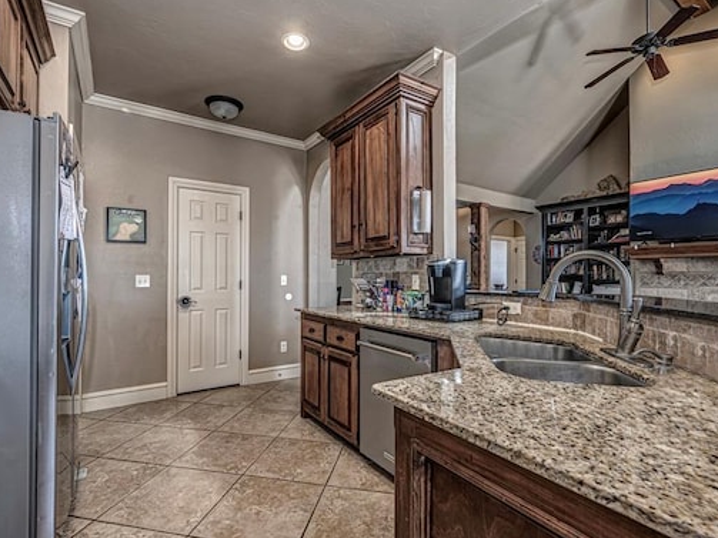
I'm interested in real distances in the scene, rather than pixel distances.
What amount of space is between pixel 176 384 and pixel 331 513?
2378 mm

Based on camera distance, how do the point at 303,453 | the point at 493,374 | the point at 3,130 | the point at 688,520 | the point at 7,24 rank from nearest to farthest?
the point at 688,520 → the point at 493,374 → the point at 3,130 → the point at 7,24 → the point at 303,453

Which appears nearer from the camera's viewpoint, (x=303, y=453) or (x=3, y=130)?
(x=3, y=130)

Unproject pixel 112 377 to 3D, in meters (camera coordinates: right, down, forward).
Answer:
(-2.20, 0.97, 3.33)

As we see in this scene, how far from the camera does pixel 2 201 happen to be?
1.31 metres

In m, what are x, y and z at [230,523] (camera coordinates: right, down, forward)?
(-0.62, 1.22, 1.81)

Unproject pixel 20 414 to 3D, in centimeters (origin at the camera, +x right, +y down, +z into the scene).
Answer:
(-118, 51, 130)

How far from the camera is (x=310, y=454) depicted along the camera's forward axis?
2503mm

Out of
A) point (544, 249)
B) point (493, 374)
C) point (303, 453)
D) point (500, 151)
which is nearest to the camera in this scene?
point (493, 374)

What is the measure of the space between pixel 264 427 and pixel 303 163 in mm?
2960

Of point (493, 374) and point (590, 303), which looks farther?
point (590, 303)

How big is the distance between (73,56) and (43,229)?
6.42 feet

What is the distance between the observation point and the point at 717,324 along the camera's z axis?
1.04 m

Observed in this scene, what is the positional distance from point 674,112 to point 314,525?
19.3 ft

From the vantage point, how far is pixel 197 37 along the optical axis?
2581mm

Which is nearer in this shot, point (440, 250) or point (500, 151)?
point (440, 250)

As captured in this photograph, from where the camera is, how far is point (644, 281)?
492cm

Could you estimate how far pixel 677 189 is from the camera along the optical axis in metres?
4.56

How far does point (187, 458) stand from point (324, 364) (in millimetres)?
1068

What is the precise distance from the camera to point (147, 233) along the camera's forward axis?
3527 mm

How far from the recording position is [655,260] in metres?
4.74

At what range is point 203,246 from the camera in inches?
151

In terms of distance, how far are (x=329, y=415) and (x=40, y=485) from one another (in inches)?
67.6
